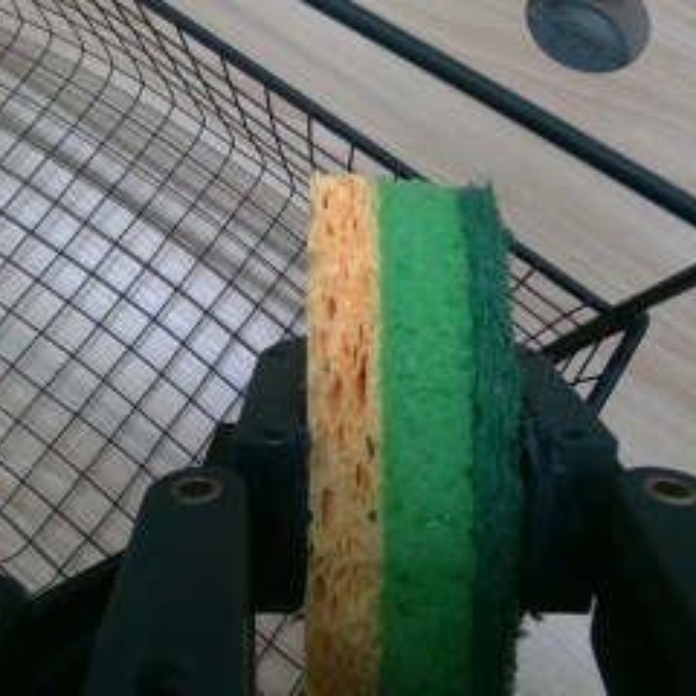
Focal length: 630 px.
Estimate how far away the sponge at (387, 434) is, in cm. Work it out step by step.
Real size: about 2.5 cm
Edges: (311, 434), (517, 434)
Apparent size = 517 - 311 = 206 px
Distance from the camera = focal length * real size / apparent size = 630 * 2.5 / 206 = 7.6 cm
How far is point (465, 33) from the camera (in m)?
0.245
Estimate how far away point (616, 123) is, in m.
0.239
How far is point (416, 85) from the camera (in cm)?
23.8
